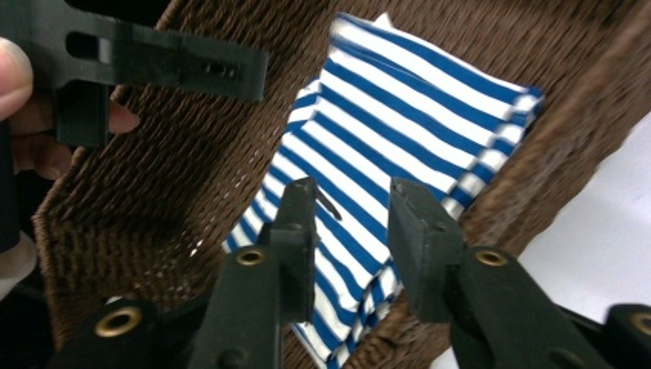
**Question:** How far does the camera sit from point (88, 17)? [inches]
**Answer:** ~3.8 in

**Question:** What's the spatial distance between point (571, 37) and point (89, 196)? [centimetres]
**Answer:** ~36.0 cm

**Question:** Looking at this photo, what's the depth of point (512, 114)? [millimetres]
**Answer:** ~190 mm

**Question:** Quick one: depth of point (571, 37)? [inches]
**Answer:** ~7.8 in

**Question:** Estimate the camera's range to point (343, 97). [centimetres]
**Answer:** ~24.1 cm

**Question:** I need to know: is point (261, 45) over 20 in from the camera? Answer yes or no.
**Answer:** no

